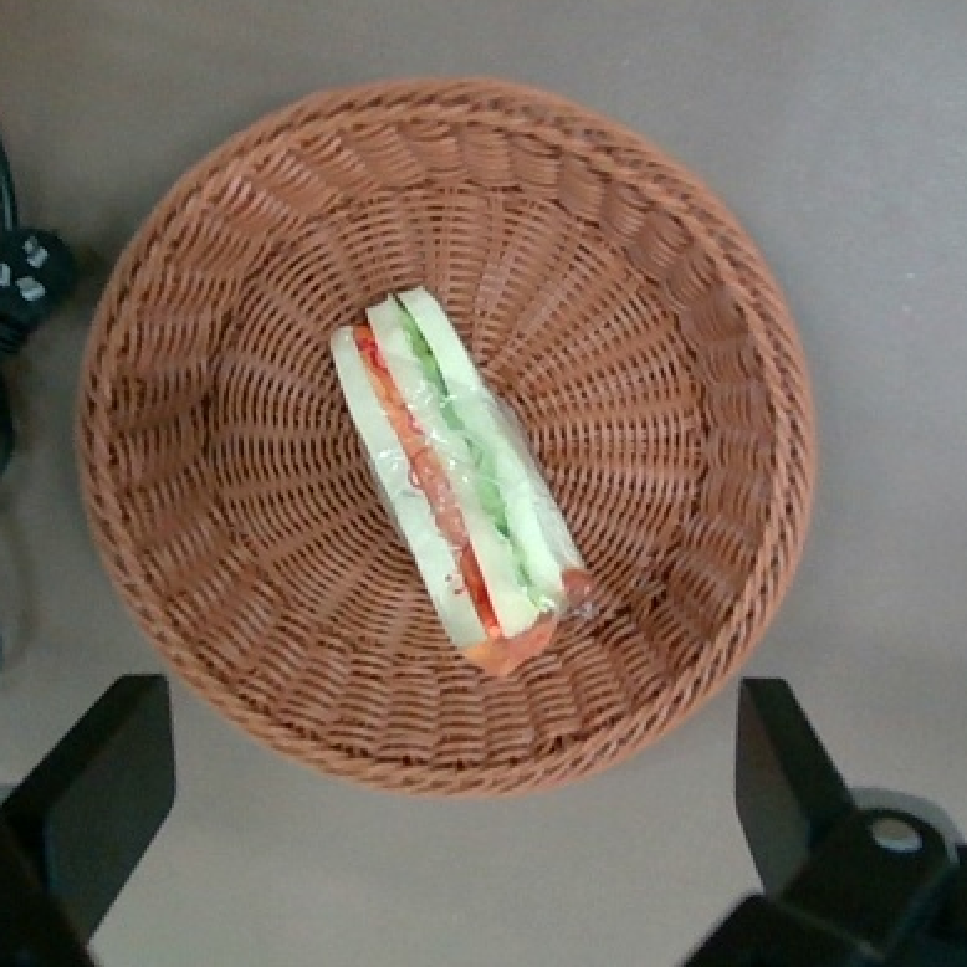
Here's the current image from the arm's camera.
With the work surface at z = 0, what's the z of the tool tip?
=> 271 mm.
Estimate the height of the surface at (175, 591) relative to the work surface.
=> 41 mm.
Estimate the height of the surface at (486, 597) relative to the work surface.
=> 122 mm.
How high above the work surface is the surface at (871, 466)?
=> 0 mm.
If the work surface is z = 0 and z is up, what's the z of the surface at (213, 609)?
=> 33 mm.
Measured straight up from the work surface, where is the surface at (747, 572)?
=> 56 mm.
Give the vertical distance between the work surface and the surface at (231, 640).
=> 36 mm.
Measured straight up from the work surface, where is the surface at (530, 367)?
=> 19 mm.
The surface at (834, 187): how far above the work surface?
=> 0 mm.
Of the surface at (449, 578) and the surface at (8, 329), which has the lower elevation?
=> The surface at (8, 329).
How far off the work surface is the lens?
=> 421 mm.
